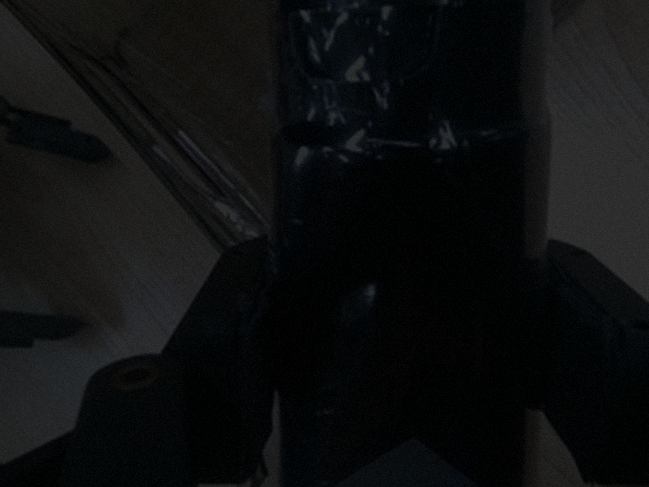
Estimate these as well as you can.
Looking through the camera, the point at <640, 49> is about 20.5 cm away.
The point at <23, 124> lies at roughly 23.4 cm from the camera.
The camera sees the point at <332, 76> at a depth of 6.8 cm.
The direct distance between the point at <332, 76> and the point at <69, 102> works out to 25.0 cm.
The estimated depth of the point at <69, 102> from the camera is 27.9 cm.
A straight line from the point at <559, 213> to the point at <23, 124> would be 22.0 cm long.
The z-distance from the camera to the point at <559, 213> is 21.0 cm.
